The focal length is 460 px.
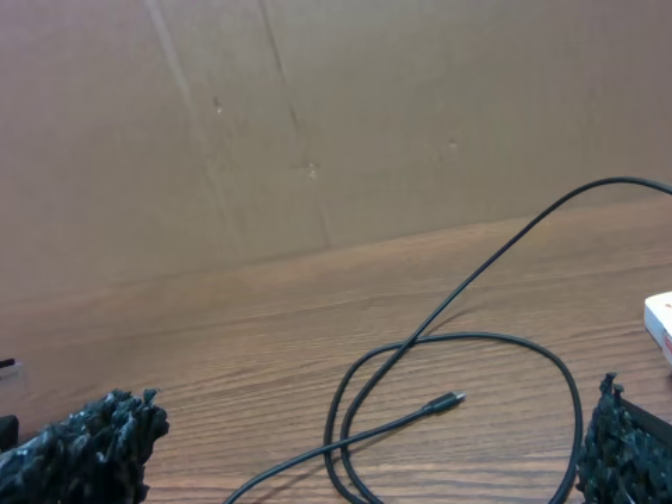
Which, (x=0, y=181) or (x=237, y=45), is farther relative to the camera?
(x=0, y=181)

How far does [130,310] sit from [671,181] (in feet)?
2.426

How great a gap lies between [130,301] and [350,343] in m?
0.403

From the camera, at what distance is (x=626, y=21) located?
0.478 meters

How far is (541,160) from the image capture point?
55.8 centimetres

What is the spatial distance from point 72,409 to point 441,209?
481 mm

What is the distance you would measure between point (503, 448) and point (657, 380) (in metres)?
0.123

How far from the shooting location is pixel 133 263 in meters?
0.748

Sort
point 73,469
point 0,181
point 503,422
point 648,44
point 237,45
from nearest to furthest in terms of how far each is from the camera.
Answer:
point 73,469
point 503,422
point 648,44
point 237,45
point 0,181

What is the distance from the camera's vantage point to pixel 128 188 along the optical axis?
2.272ft

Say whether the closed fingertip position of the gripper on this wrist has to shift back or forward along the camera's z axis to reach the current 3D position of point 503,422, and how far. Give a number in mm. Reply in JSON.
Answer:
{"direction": "forward", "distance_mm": 213}

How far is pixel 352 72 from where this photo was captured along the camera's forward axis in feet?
1.844

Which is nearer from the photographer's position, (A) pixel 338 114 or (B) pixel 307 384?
(B) pixel 307 384

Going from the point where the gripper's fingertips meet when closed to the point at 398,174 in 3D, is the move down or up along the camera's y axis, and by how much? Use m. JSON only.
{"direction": "up", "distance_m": 0.138}

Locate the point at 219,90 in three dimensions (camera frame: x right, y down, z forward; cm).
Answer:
(-15.1, -21.2, 60.5)

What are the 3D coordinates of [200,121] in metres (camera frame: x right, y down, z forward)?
(-0.181, -0.177, 0.628)

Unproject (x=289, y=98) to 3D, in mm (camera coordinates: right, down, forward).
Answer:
(-59, -198, 591)

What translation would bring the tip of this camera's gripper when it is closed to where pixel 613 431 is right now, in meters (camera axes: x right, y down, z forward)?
(0.046, 0.000, -0.012)

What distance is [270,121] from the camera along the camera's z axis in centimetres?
60.9

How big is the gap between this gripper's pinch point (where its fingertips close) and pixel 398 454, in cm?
24.3

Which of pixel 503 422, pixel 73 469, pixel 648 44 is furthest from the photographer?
pixel 648 44

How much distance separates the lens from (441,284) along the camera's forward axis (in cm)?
49.3

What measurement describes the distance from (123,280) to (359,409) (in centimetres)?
54.9

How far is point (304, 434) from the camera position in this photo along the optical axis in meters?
0.354

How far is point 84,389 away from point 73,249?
0.332 metres

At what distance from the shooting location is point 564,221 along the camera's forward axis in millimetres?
545

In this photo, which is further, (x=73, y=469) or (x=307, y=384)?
(x=307, y=384)
